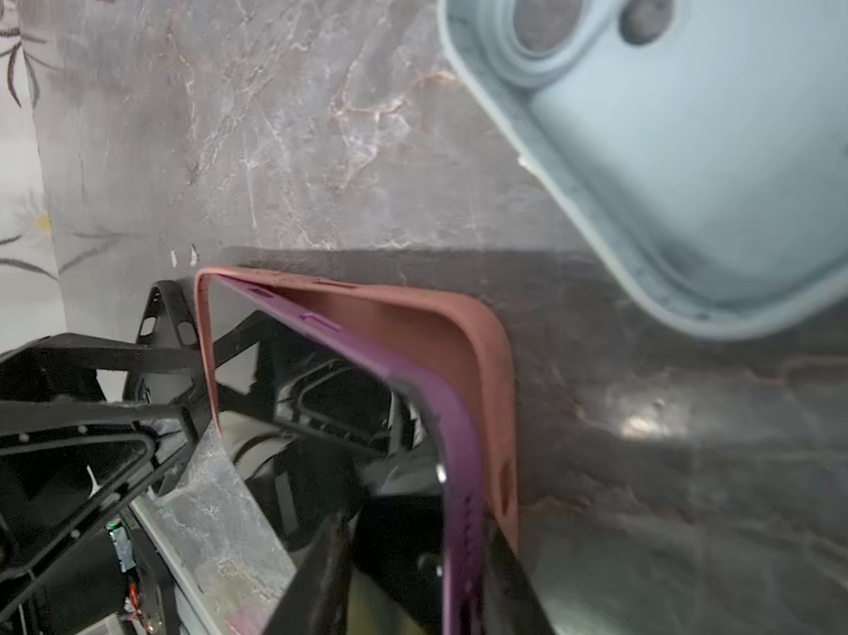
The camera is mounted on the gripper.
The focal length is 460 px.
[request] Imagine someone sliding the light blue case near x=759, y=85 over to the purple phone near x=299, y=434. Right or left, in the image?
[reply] left
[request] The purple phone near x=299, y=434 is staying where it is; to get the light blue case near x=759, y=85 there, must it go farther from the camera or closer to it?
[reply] farther
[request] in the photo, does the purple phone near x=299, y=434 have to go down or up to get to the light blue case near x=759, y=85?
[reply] up
